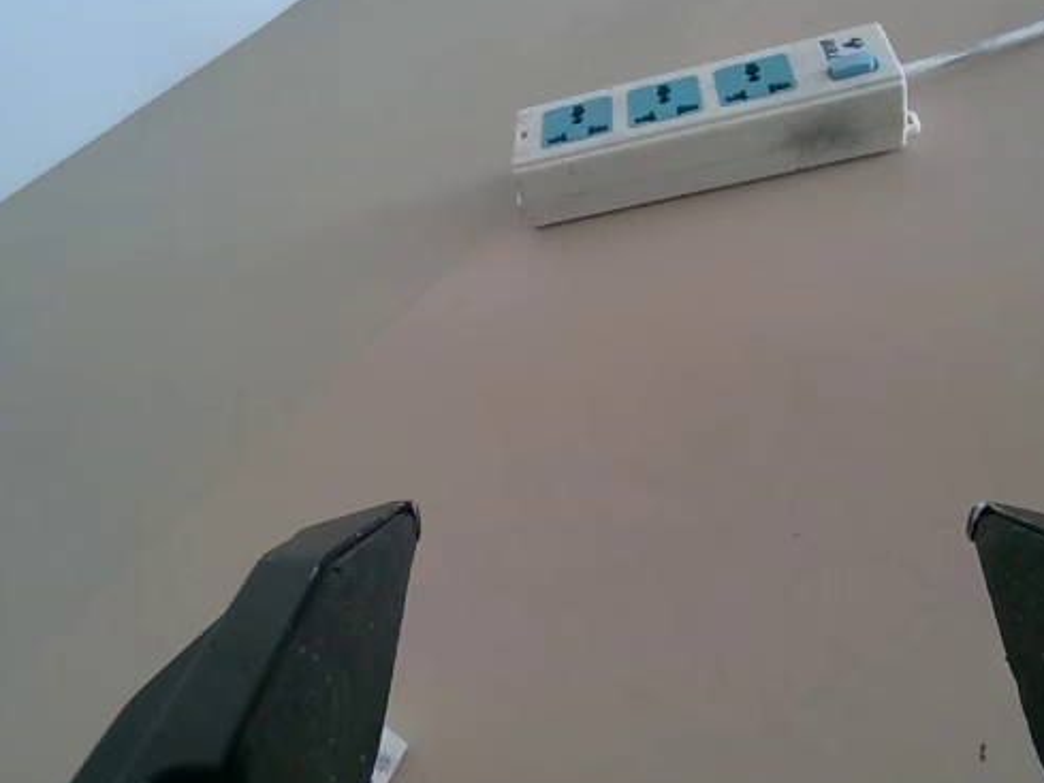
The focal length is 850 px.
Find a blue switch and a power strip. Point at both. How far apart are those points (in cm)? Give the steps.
Blue switch: at (852, 65), depth ≈ 36.1 cm
Power strip: at (818, 101), depth ≈ 36.2 cm
Difference across the image ≈ 2.1 cm
Depth difference = 36.2 − 36.1 = 0.1 cm
Straight-line distance = √(difference across the image² + depth difference²) = √(2.1² + 0.1²) = 2.1 cm
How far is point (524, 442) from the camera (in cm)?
32.0
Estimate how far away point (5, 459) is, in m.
0.400
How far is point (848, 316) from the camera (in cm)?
31.8
